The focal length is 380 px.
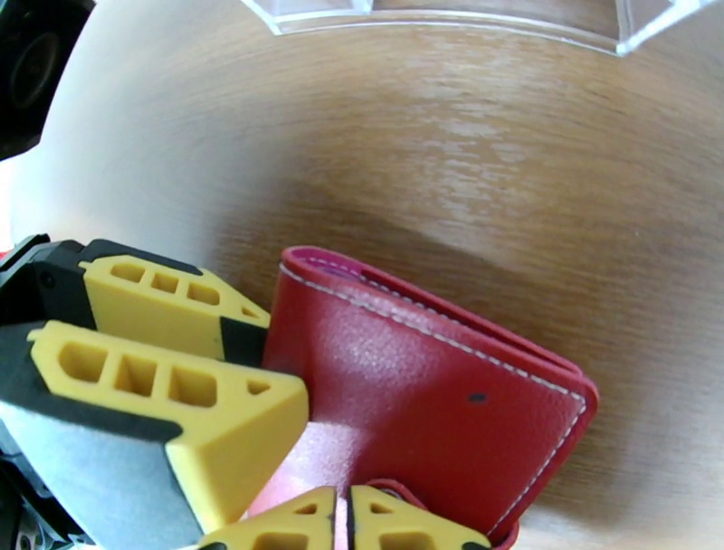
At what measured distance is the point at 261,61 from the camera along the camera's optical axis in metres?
0.095

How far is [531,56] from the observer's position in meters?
0.062

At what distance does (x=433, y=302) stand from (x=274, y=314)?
37 millimetres

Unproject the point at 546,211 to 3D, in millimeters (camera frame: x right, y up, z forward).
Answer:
(39, 18, 70)

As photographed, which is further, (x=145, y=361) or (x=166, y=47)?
(x=166, y=47)

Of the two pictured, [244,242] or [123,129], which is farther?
[123,129]

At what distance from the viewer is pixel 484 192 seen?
0.076 meters

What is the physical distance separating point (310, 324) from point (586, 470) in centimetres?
7.9

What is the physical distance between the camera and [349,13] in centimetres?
7.8

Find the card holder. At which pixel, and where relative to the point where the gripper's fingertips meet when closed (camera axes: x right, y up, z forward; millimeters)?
[425,380], offset (11, 33, -17)

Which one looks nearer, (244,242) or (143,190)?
(244,242)

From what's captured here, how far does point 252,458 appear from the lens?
69mm

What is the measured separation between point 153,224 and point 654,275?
165 millimetres

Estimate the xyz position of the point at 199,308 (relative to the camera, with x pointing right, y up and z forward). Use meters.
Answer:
(-0.040, -0.003, 0.092)

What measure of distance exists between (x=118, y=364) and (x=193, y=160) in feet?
0.271

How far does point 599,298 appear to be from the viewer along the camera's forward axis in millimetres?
68

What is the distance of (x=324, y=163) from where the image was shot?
0.093m

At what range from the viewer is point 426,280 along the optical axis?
0.286ft
